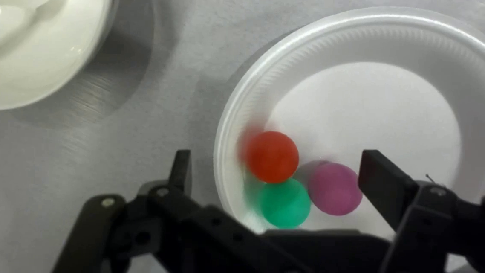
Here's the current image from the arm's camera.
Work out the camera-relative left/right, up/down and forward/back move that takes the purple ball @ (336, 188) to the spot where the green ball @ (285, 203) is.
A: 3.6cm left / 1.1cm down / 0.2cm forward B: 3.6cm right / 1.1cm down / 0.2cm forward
A

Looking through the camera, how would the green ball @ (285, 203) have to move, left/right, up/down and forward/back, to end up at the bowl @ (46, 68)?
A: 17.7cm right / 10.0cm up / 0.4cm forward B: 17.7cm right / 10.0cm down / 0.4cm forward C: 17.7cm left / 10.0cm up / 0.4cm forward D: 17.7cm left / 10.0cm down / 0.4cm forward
C

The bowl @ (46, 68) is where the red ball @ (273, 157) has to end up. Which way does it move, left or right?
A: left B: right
A

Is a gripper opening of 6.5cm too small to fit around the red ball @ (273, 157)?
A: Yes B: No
B

